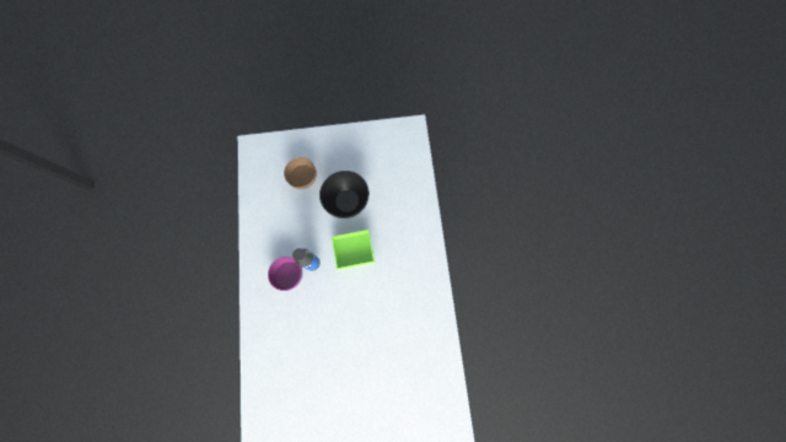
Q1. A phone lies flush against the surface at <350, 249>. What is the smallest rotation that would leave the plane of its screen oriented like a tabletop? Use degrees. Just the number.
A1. 0

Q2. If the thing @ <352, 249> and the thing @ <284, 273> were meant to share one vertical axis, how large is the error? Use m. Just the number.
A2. 0.186

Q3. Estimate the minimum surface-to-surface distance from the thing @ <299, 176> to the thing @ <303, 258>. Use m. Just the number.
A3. 0.185

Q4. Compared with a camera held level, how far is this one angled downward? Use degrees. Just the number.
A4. 75

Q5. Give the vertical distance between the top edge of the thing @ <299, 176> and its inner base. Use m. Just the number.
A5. 0.033

